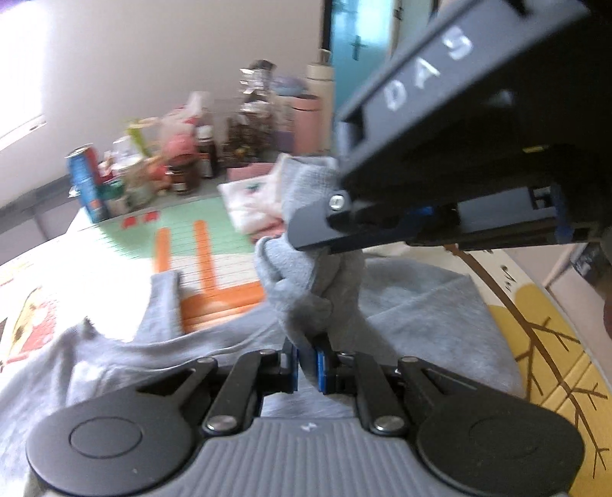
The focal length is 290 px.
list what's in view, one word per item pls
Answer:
gripper, garment, mat, bottles, jars, can, cloth, wall, door
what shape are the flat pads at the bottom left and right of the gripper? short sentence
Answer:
They're round, like discs.
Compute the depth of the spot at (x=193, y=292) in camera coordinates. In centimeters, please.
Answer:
37.6 centimeters
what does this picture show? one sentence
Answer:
A black gripper holds a bunched-up piece of grey fabric above a colourful printed surface, with bottles, jars and other clutter at the back.
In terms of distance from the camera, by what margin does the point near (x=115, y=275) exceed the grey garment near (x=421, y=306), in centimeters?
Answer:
7.5 centimeters
